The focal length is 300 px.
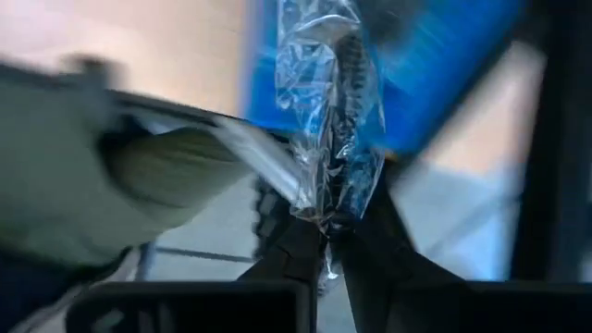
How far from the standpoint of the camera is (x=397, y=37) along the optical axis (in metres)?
0.167

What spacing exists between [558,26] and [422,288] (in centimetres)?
15.8

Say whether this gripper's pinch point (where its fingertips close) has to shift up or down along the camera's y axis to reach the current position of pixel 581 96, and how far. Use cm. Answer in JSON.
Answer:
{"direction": "up", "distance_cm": 4.8}

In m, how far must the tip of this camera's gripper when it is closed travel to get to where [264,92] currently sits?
0.102

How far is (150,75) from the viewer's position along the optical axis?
21.7 centimetres

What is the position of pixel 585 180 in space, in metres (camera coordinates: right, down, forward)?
(0.114, 0.005, 0.116)

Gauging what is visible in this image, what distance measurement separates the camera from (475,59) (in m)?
0.175

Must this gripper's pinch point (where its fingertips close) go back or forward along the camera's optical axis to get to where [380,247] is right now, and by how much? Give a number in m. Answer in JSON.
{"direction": "back", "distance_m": 0.038}

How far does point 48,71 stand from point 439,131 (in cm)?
28.5

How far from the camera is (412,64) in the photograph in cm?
17.9

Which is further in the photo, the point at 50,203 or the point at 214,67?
the point at 50,203

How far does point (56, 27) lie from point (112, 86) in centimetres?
4.5

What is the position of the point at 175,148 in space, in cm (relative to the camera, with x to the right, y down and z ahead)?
(-10.9, -1.8, 26.3)

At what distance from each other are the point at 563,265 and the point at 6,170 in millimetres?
380

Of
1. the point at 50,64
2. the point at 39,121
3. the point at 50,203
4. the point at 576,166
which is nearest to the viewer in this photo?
the point at 576,166

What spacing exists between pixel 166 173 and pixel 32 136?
10.5 centimetres

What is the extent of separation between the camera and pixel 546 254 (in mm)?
118

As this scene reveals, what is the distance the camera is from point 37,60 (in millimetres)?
199

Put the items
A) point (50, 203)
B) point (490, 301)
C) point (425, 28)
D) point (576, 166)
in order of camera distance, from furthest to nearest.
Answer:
point (50, 203)
point (425, 28)
point (576, 166)
point (490, 301)

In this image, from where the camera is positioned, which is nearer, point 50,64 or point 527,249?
point 527,249

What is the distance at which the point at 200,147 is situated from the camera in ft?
0.859

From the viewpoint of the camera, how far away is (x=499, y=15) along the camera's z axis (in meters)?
0.155

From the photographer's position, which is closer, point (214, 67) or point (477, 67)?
point (477, 67)

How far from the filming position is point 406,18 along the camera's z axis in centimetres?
16.0

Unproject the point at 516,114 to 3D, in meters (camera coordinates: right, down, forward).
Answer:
(0.207, -0.052, 0.279)

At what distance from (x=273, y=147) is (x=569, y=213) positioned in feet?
0.495

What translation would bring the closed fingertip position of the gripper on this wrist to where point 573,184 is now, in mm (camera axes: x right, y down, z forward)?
(100, -12, 9)
